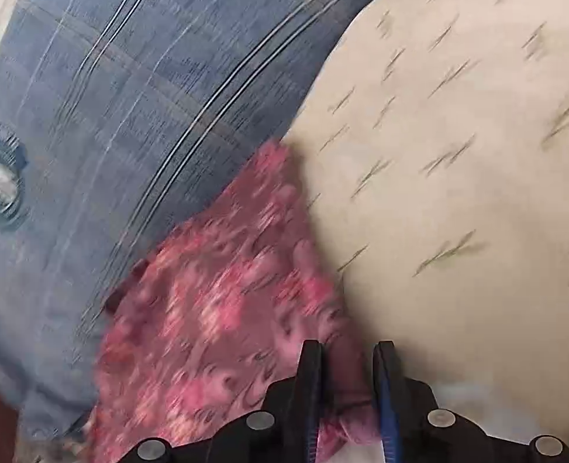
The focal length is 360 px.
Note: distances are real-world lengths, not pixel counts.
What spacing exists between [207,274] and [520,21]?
0.246 metres

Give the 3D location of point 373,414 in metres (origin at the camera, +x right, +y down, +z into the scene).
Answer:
(0.027, 0.059, 0.101)

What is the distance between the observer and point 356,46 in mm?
255

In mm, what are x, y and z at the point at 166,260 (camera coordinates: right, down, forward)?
(-111, 26, 323)

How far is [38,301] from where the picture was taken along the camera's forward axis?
16.99 inches

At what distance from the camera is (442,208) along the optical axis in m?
0.131

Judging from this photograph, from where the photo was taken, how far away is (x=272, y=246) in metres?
0.193

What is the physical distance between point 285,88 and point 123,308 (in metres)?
0.281

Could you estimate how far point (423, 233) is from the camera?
0.439 feet

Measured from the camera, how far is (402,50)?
0.207 meters

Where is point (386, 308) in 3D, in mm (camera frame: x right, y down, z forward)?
(39, 30, 133)

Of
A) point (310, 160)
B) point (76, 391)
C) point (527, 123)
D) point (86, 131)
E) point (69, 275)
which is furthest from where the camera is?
point (76, 391)

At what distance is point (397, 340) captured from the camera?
0.120m

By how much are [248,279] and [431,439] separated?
138 millimetres

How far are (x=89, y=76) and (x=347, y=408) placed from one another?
37.5 cm

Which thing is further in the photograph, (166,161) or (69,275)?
(69,275)

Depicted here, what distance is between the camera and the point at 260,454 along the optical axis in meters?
0.069

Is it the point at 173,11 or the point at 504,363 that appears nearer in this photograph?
the point at 504,363

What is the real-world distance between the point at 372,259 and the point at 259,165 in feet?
0.541

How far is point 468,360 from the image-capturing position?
93mm

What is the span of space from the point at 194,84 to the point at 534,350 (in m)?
0.323

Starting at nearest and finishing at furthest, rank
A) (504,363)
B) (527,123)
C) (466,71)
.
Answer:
1. (504,363)
2. (527,123)
3. (466,71)

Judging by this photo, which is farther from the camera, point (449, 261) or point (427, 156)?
point (427, 156)
